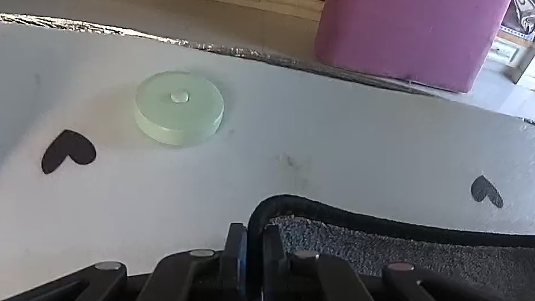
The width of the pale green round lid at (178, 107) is five centimetres.
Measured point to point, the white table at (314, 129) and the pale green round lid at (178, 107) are eight centimetres apart.
